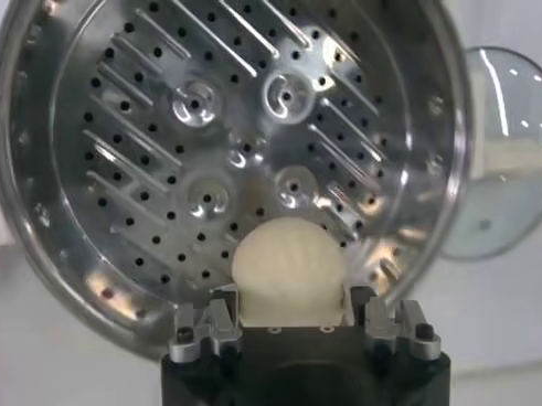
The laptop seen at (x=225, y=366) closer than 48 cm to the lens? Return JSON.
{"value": null}
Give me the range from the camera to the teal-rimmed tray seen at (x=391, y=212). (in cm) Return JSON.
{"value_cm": null}
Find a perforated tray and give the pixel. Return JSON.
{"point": [219, 166]}
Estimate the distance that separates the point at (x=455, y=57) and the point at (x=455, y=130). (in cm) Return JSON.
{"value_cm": 4.7}
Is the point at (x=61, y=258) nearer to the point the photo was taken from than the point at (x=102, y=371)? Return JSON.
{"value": true}
